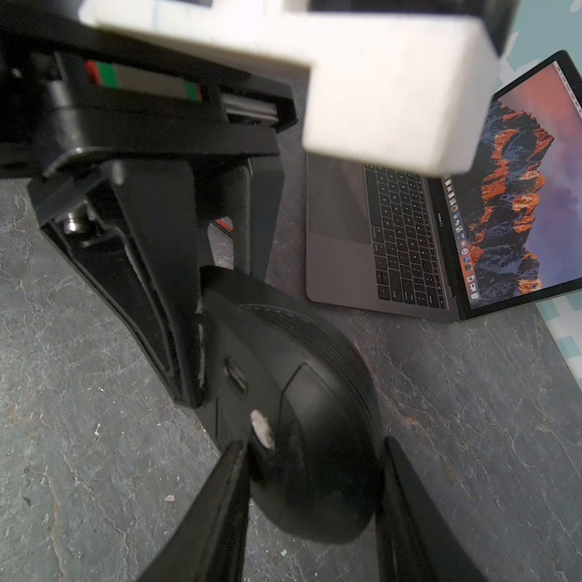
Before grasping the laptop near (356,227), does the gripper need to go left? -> no
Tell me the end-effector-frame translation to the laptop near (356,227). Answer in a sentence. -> It's 5.9 cm right, 4.6 cm down and 36.2 cm forward in the gripper's frame.
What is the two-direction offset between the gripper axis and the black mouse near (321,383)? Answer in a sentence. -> That's 0.2 cm right and 3.1 cm up.
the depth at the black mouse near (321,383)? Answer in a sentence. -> It's 8.0 cm away.
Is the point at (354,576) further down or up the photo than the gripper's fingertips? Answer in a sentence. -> In the photo, the point at (354,576) appears further down.
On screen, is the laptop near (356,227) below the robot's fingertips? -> No.
